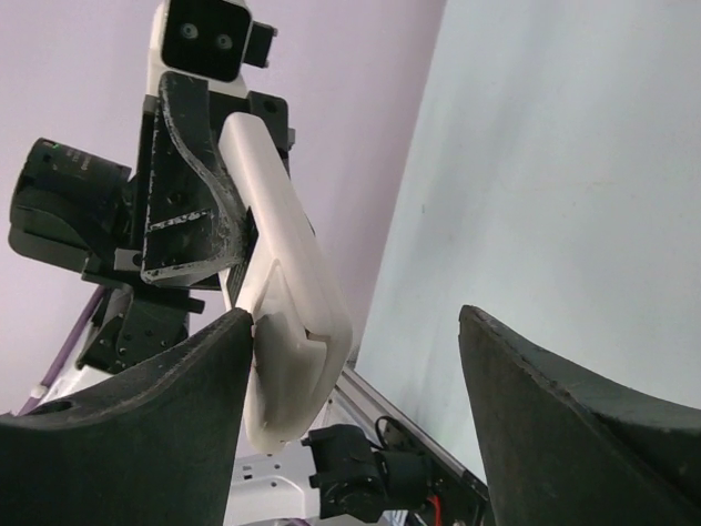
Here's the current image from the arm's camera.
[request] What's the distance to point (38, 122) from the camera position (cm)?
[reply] 62.1
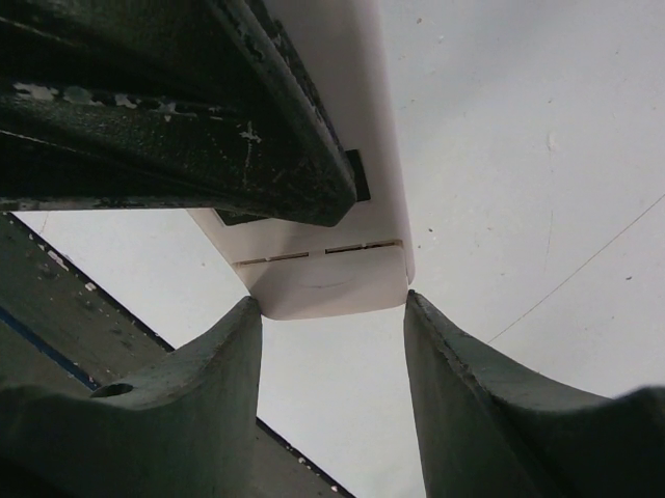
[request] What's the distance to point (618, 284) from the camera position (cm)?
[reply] 24.8
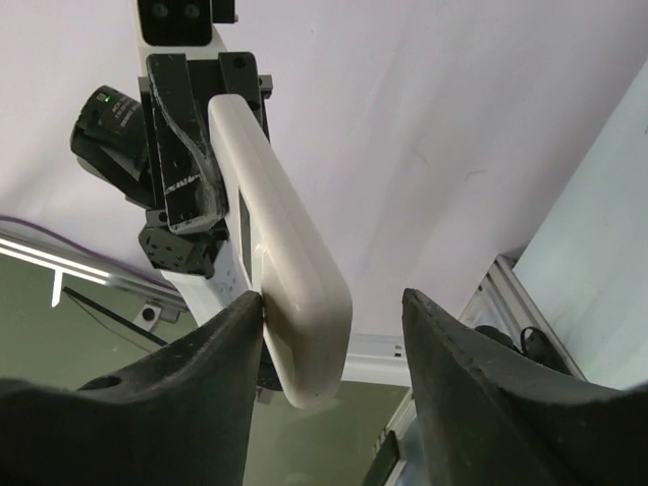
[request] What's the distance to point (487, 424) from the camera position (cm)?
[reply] 6.5
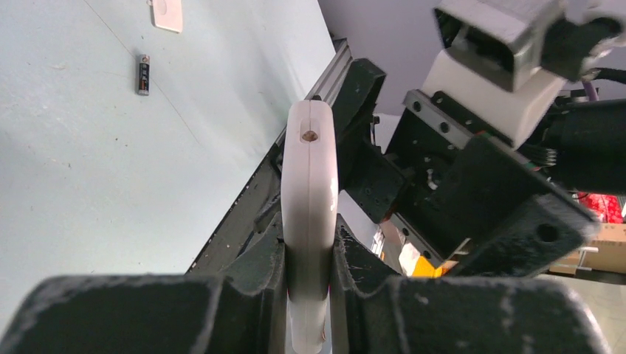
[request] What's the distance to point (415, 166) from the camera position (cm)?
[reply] 20.0
